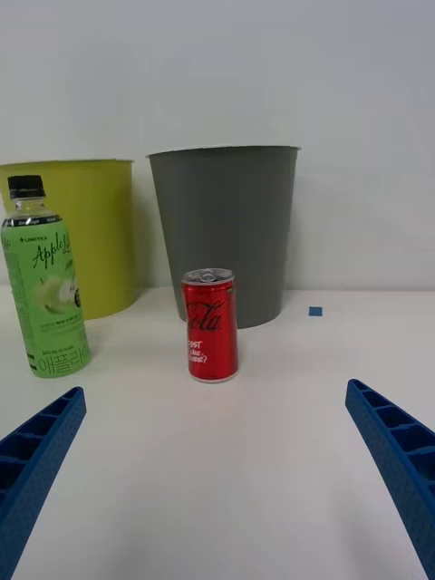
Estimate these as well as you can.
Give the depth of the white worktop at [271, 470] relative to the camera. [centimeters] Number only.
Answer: 24.7
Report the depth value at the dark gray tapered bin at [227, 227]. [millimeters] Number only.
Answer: 429
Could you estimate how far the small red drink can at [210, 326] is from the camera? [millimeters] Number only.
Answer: 333
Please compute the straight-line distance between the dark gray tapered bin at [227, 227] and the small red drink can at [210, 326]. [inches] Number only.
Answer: 5.8
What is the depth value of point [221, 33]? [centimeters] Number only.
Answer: 52.5
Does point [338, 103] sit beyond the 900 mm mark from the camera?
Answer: No
